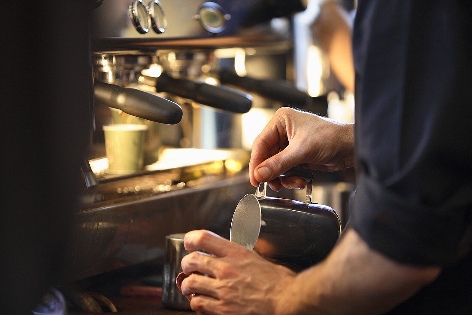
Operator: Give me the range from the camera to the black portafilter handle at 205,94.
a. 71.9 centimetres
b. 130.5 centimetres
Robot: b
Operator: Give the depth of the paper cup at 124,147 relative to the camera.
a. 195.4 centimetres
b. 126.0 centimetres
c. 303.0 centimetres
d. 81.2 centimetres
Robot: b
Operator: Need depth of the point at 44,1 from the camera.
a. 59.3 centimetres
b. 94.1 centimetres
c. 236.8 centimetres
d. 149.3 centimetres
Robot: b
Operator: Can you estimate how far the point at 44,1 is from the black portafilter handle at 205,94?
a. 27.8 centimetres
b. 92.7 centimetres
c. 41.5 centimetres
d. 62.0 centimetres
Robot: c
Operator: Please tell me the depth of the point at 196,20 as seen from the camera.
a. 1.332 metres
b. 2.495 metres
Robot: a
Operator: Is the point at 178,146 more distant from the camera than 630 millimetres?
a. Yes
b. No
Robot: a
